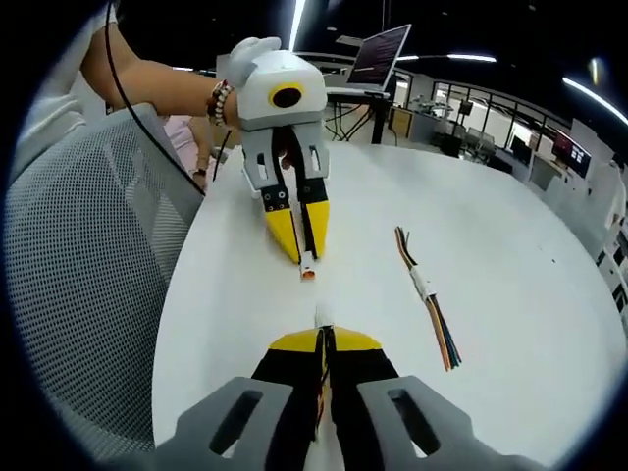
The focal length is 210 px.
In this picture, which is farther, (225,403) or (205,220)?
(205,220)

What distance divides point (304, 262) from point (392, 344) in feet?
0.334

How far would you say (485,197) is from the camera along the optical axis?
36.5 centimetres

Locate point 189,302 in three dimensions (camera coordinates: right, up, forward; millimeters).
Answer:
(-107, -52, 139)

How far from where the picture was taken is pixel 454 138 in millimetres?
3317

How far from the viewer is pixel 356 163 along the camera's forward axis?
0.396 metres

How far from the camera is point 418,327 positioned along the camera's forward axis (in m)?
0.140

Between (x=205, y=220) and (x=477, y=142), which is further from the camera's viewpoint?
(x=477, y=142)

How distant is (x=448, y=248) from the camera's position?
21.4 centimetres

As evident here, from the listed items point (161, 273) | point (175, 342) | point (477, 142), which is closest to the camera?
point (175, 342)

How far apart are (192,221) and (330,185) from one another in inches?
8.06

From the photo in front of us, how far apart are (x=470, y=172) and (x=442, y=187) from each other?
29.5cm

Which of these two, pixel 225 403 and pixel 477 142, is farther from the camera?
pixel 477 142

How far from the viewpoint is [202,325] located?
0.127 metres

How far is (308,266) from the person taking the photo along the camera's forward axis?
0.596 feet

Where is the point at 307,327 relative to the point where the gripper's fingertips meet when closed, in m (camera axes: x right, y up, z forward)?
(-0.021, -0.007, 0.011)

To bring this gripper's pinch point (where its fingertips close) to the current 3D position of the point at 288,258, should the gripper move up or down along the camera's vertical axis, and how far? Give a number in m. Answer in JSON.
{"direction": "up", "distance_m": 0.038}

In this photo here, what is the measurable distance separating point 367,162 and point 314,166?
0.267 meters

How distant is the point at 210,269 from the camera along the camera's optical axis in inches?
6.63

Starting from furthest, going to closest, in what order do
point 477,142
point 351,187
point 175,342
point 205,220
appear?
point 477,142 > point 351,187 > point 205,220 > point 175,342

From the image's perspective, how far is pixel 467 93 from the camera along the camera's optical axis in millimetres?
3343

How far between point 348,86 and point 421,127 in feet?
13.695

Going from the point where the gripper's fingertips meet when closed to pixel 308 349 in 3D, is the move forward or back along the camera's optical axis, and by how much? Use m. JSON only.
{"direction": "back", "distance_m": 0.044}

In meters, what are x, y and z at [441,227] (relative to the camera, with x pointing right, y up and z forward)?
(0.162, 0.017, 0.247)

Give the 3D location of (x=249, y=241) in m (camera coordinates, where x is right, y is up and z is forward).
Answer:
(-0.072, -0.002, 0.200)

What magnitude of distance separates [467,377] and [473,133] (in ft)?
17.229

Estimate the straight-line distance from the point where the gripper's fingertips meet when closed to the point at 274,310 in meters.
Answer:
0.050
